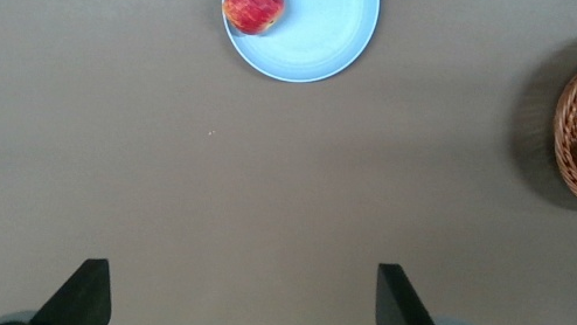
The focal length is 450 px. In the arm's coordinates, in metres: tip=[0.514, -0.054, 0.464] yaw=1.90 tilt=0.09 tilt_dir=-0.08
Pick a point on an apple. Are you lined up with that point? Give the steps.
Apple: pixel (254, 2)
Going straight down, the gripper lands at: (276, 106)
Offset right in the picture: about -0.023 m
Offset up in the picture: about 0.135 m
Picture right, in the arm's axes = (cos(yaw), sin(yaw)) = (cos(1.90), sin(1.90)) = (-0.323, 0.946)
Picture up, in the arm's axes = (-sin(yaw), cos(yaw)) = (-0.946, -0.323)
Move = offset right * picture right + offset up * picture up = -0.023 * (-0.323, 0.946) + 0.135 * (-0.946, -0.323) = (-0.120, -0.065) m
Goal = tip + move = (0.514, -0.054) + (-0.120, -0.065) = (0.394, -0.119) m
Distance to move = sqrt((-0.120)^2 + (-0.065)^2) = 0.136 m
Lined up (within 0.02 m)? 0.136 >= 0.02, so no
